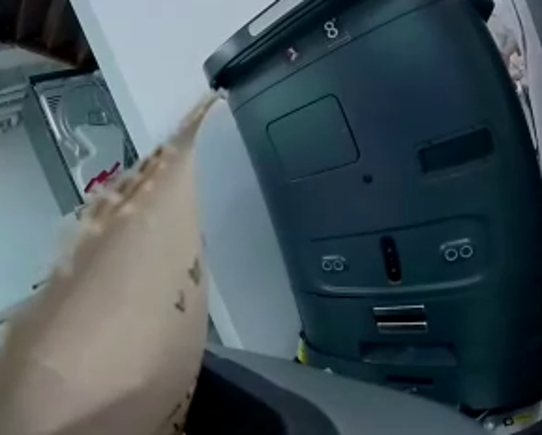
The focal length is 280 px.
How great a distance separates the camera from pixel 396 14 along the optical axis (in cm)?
38.7

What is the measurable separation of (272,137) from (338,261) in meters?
0.280

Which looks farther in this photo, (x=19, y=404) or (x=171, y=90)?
(x=171, y=90)

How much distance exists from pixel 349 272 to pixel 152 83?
25.88 inches

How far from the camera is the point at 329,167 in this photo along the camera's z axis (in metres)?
0.534

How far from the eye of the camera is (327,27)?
432 mm

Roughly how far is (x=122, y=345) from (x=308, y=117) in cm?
51.4

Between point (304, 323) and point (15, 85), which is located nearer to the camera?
point (304, 323)

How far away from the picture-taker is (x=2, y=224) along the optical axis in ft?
6.416

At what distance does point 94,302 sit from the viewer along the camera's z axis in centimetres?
4.8

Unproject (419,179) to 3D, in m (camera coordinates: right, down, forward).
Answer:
(0.242, -0.058, 0.469)

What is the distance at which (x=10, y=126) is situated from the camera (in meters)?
2.084

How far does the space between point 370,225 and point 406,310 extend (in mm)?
183

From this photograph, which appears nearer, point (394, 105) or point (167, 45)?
point (394, 105)

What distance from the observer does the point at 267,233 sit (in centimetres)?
92.3

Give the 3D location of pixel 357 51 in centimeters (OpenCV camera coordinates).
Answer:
(15.2, -25.6, 43.1)

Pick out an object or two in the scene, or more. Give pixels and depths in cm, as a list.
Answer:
- brown paper packet [107, 321]: 5.0 cm
- tall dark grey machine [404, 190]: 48.6 cm

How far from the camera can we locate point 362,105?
0.463 metres
